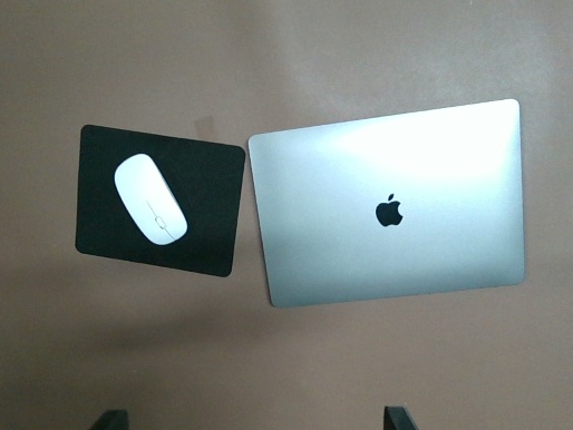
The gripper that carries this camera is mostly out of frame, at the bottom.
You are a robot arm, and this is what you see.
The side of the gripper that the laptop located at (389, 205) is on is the right.
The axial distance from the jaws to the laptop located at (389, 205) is 35 cm.
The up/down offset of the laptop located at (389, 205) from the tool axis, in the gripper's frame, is 9 cm up.
